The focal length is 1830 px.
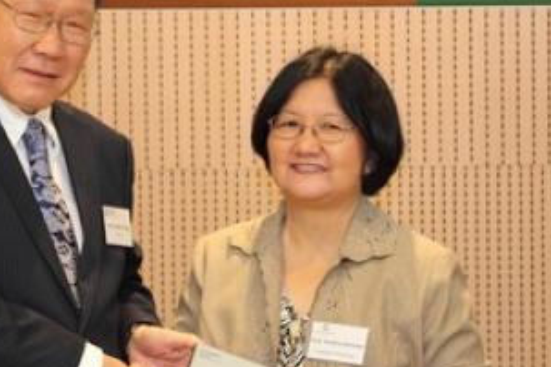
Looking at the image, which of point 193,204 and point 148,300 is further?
point 193,204

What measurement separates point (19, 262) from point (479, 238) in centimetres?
225

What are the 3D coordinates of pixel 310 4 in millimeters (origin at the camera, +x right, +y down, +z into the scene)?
(104, -541, 5567)

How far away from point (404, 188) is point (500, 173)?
0.29 m

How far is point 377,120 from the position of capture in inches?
164

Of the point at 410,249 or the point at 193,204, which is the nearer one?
the point at 410,249

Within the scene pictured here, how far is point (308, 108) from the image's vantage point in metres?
4.16

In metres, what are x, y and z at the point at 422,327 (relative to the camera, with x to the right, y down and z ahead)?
(0.33, 0.32, 4.13)

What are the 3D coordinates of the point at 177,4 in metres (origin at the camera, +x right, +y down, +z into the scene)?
(-0.30, -0.54, 5.58)

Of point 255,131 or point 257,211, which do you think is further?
point 257,211

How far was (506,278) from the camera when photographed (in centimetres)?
567

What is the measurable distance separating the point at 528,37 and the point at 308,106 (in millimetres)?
1616

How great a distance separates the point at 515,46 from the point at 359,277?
1699mm

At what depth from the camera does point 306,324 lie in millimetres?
4093

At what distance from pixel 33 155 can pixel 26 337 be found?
45 centimetres

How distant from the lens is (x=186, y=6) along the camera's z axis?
5.58m

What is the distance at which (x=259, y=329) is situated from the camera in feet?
13.5

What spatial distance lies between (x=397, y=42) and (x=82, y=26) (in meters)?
1.90

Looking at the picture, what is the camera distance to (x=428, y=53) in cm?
561

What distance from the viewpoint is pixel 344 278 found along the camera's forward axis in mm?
4123

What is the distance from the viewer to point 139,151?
564 cm
